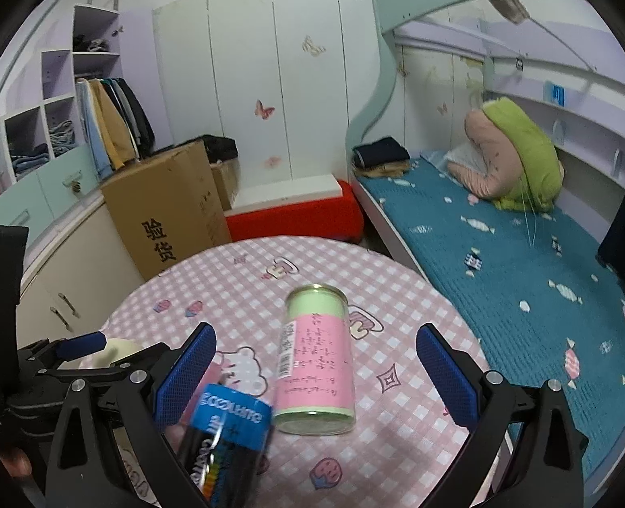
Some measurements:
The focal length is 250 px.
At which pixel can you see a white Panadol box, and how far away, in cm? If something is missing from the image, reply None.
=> None
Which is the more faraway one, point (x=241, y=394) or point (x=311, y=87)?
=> Point (x=311, y=87)
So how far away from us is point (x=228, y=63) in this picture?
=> 109.5 cm
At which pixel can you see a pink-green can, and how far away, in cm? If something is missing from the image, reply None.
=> (x=315, y=356), 18.1 cm
